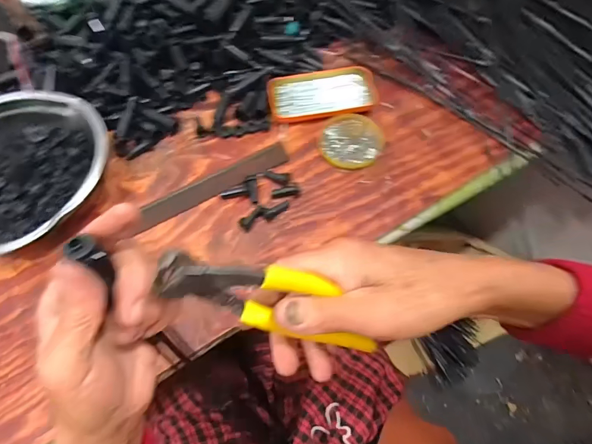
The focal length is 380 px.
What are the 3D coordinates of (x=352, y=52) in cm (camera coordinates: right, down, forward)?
(8.7, -26.5, 60.3)

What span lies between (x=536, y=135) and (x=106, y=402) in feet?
1.98

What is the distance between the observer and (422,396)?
107.8 centimetres

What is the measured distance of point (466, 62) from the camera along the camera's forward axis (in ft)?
1.83

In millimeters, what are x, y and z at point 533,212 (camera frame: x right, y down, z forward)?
(616, -24, 1026)

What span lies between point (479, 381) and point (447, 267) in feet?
3.57

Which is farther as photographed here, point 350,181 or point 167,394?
point 167,394

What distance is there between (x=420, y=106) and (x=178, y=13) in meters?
0.39

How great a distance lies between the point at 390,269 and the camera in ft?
0.73

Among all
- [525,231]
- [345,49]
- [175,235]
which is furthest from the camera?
[525,231]

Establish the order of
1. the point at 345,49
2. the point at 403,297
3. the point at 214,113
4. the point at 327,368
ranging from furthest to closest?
the point at 345,49, the point at 214,113, the point at 327,368, the point at 403,297

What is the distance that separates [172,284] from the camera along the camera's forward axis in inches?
8.28

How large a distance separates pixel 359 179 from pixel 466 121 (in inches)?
7.02

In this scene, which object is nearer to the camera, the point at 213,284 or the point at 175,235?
the point at 213,284

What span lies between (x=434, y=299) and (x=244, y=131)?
389mm

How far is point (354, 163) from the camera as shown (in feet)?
1.70

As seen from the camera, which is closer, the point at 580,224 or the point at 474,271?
the point at 474,271

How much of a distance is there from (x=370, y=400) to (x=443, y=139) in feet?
1.20

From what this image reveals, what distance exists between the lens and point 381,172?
51.6cm

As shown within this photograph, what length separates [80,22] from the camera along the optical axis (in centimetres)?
57.8

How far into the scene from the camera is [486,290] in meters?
0.22

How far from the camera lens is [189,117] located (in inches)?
21.88

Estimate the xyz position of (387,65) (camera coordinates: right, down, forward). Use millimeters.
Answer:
(137, -237, 586)
